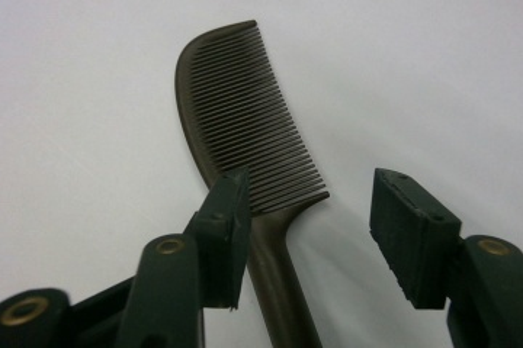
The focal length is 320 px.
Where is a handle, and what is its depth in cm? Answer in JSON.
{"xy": [288, 318], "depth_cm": 12.9}
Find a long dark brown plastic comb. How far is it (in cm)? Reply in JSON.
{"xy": [240, 132], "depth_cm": 15.4}
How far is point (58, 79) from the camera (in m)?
0.17
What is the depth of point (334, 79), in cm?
15.9
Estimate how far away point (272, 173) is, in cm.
14.9
